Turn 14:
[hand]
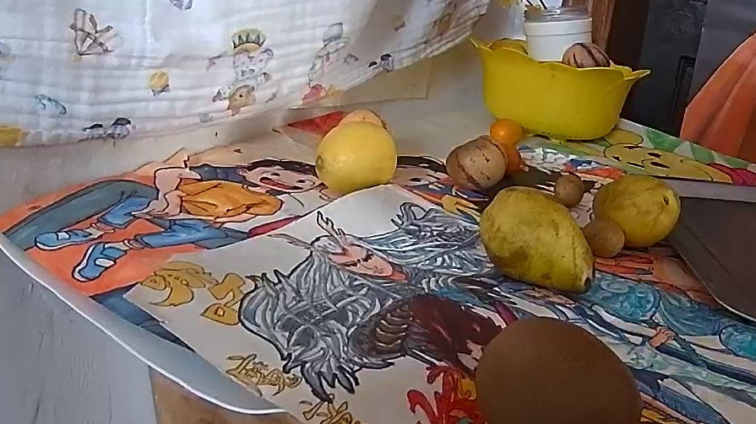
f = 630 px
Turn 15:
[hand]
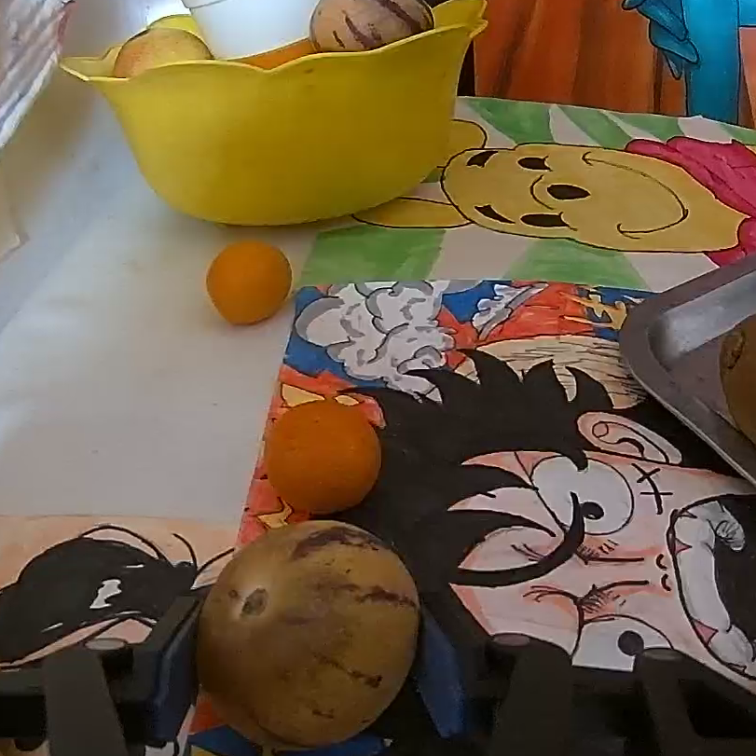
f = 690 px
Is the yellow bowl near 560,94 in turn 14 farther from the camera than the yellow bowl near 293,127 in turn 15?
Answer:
Yes.
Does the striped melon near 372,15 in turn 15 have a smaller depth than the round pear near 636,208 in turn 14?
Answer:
Yes.
